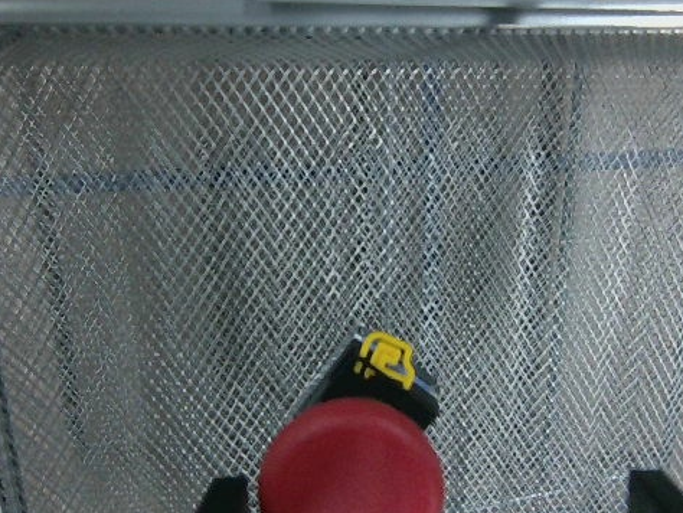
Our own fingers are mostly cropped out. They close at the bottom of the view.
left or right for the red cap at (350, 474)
Left, judging by the image.

